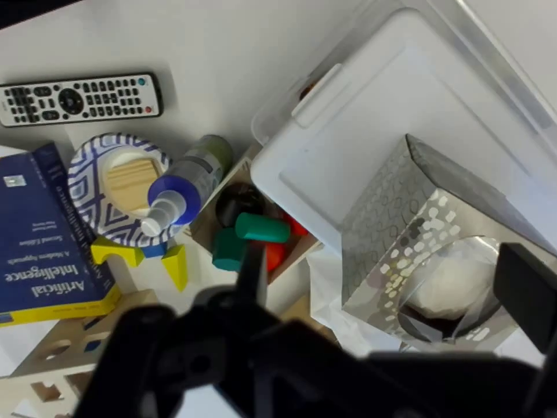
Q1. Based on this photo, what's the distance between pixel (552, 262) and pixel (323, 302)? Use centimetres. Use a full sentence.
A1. In the real scene, pixel (552, 262) and pixel (323, 302) are separated by 29.7 centimetres, point to point.

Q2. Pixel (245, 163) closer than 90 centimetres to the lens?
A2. Yes.

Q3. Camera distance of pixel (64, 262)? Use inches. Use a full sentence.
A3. Pixel (64, 262) is at a depth of 22.8 inches.

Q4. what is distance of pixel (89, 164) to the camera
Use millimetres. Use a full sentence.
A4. Seen from the camera, pixel (89, 164) lies at a depth of 531 millimetres.

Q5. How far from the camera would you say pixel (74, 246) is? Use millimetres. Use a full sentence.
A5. Seen from the camera, pixel (74, 246) lies at a depth of 567 millimetres.

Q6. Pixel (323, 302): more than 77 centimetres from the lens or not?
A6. No.

